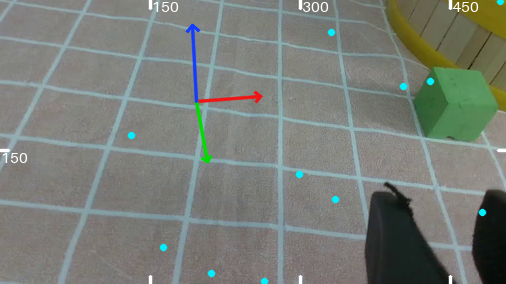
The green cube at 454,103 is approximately 5.4 cm in width.
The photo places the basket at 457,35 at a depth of 32.1 cm.
